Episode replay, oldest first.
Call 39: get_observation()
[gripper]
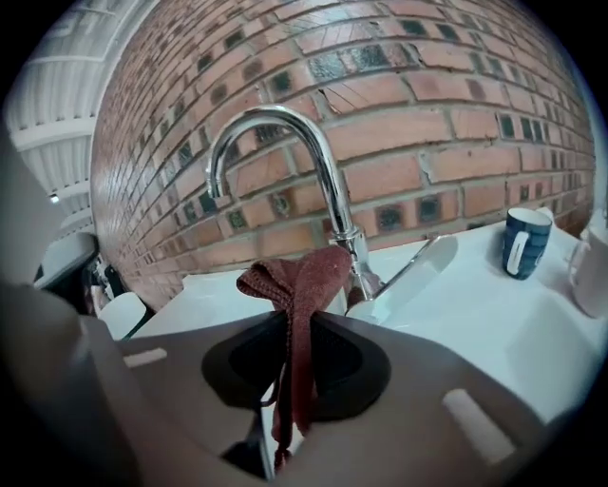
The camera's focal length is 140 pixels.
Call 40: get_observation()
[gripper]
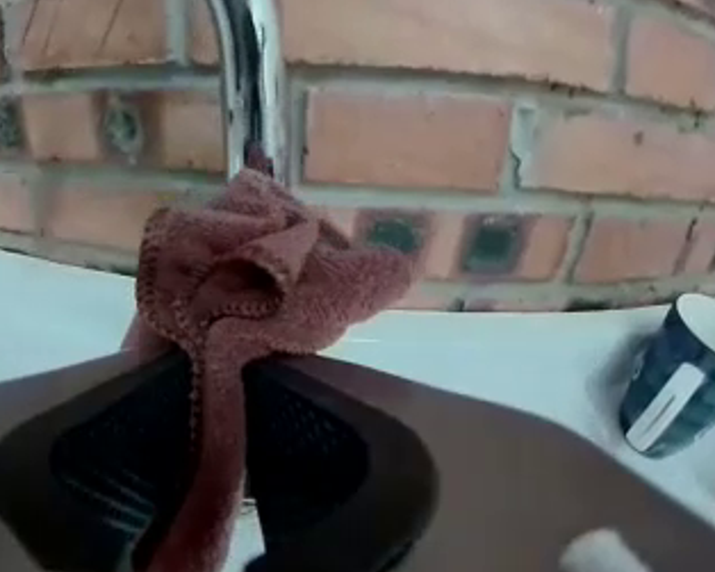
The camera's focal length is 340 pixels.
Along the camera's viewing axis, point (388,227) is 205 mm out.
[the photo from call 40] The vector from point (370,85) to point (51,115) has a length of 194 mm.
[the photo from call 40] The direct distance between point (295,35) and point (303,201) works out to 90 mm.
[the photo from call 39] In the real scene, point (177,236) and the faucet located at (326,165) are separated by 453 mm, point to point.
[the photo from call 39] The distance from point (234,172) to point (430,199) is 324 mm.
